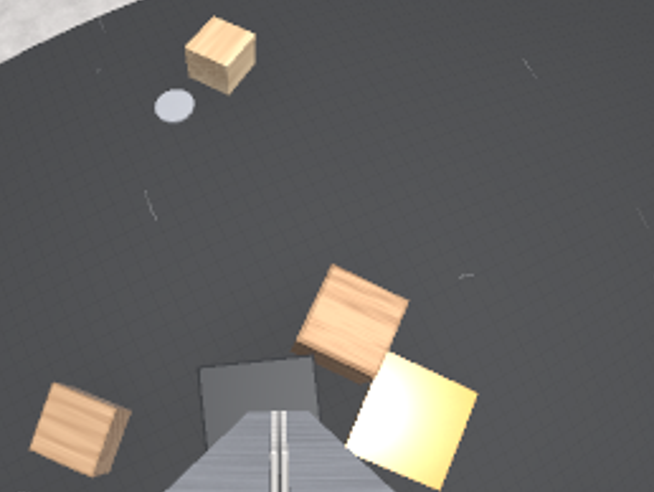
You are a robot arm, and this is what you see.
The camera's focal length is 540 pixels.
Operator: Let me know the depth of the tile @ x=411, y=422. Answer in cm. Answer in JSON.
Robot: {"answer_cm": 22.6}
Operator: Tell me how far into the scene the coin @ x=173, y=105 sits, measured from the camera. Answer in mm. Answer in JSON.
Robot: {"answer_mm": 265}
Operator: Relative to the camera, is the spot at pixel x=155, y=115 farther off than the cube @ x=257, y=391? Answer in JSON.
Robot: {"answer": true}
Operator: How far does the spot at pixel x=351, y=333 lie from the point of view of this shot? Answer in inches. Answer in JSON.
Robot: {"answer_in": 8.1}
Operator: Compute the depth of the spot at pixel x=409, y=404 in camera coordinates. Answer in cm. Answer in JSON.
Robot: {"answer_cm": 22.9}
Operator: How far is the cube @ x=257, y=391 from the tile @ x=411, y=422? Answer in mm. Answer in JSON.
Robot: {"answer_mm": 79}
